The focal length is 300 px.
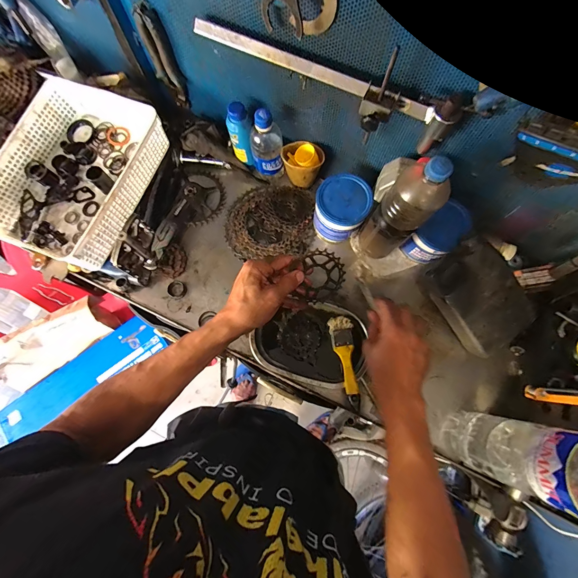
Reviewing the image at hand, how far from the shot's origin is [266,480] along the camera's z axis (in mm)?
319

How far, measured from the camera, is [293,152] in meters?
0.594

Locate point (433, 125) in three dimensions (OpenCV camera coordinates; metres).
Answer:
(0.202, -0.227, 0.421)

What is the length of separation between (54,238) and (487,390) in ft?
2.828

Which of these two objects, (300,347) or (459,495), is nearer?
(300,347)

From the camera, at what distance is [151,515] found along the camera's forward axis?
214mm

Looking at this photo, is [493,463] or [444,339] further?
[444,339]

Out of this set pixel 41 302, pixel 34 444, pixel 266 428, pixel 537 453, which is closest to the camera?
pixel 34 444

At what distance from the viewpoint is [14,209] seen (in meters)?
0.606

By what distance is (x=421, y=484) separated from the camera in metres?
0.339

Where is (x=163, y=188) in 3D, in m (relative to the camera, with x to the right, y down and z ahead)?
(-0.265, -0.212, 0.639)

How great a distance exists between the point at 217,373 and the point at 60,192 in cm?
96.7

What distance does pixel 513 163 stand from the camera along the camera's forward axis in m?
0.433

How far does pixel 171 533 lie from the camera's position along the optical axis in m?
0.208

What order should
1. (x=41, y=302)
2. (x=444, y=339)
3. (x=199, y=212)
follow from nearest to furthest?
(x=444, y=339) < (x=199, y=212) < (x=41, y=302)

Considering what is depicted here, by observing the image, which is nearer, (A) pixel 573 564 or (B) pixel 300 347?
(B) pixel 300 347

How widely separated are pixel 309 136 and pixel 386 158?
5.96 inches

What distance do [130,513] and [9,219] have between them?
66.1 cm

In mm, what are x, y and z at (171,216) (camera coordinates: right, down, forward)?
(-243, -149, 623)

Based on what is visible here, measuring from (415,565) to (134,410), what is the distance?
0.352 metres

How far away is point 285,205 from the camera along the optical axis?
0.643m

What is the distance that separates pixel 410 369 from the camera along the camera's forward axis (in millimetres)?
395

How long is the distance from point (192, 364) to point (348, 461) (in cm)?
98.1
